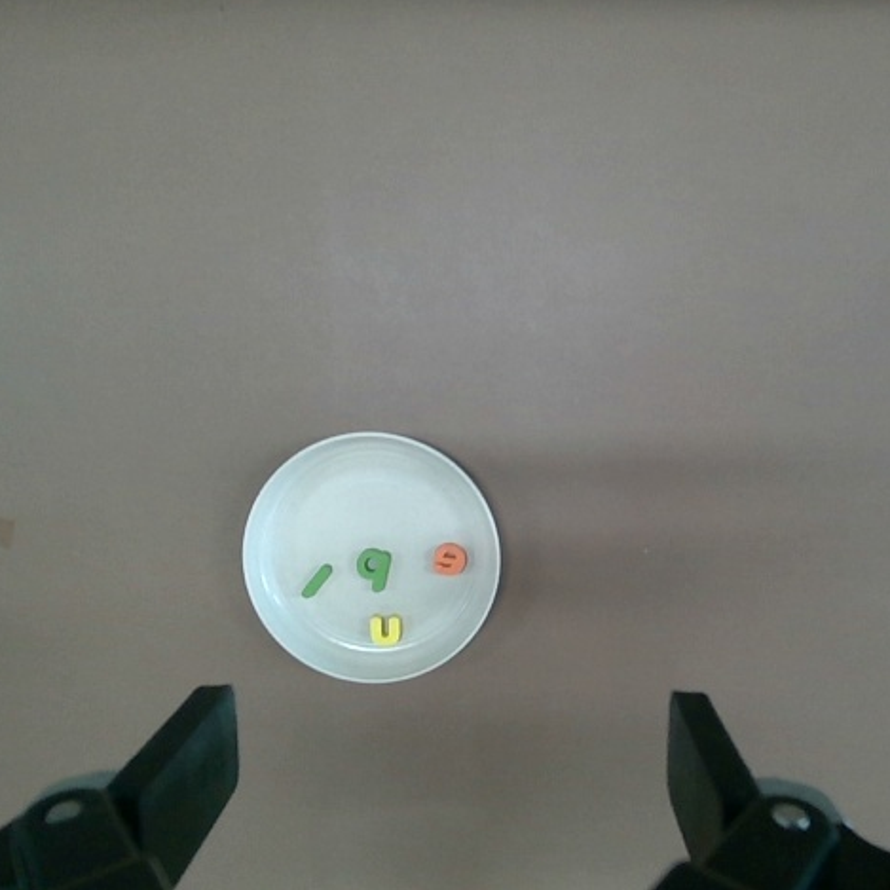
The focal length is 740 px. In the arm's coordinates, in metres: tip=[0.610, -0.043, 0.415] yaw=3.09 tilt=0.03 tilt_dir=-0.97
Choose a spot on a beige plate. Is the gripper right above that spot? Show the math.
Beige plate: at (370, 484)
Where the gripper would land: (499, 467)
Error right in the image ≈ -0.102 m
Error up in the image ≈ -0.012 m
Image right, in the arm's axes = (cos(yaw), sin(yaw)) = (cos(3.09), sin(3.09)) = (-0.999, 0.052)
Image up, in the arm's axes = (-sin(yaw), cos(yaw)) = (-0.052, -0.999)
Move = error right × image right + error up × image up = -0.102 × (-0.999, 0.052) + (-0.012) × (-0.052, -0.999) = (0.103, 0.007) m
Goal = tip + move = (0.610, -0.043) + (0.103, 0.007) = (0.713, -0.036) m
Length of the move = √(0.103² + 0.007²) = 0.103 m
Lined up (within 0.02 m)? 0.103 ≥ 0.02, so no
